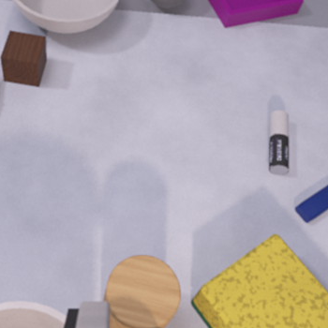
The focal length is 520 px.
Estimate the distance between the camera and the cylinder @ (141,299).
1) 15.9 centimetres
2) 26.9 centimetres
2)

Estimate the distance between the camera and the plug @ (319,202).
1) 37.3 centimetres
2) 18.5 centimetres
3) 9.2 centimetres
4) 75.4 centimetres
1)

Estimate the distance between the camera and the battery @ (278,143).
1) 38.5 centimetres
2) 22.5 centimetres
1)

Estimate the distance between the camera and the cube @ (23,58).
1) 36.9 centimetres
2) 17.4 centimetres
1)

